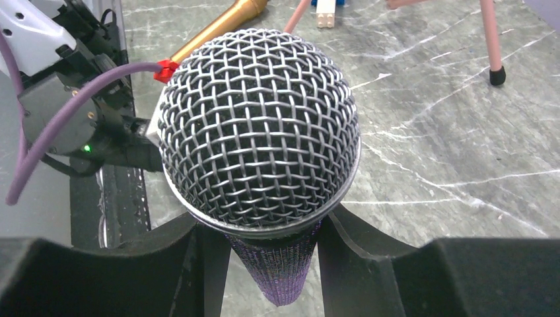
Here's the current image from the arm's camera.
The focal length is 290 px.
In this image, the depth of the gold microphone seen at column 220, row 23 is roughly 21 inches.
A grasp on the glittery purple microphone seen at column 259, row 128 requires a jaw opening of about 2 inches.
